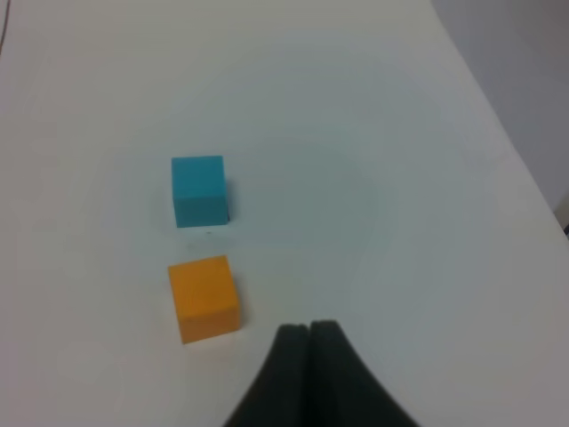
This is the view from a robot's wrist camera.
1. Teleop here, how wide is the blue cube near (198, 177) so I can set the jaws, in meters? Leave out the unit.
0.040
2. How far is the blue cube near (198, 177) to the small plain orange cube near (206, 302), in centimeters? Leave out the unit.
11.0
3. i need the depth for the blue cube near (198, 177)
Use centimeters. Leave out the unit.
42.1
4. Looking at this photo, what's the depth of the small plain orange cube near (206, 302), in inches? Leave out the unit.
13.9
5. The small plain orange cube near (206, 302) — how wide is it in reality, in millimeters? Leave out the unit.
40
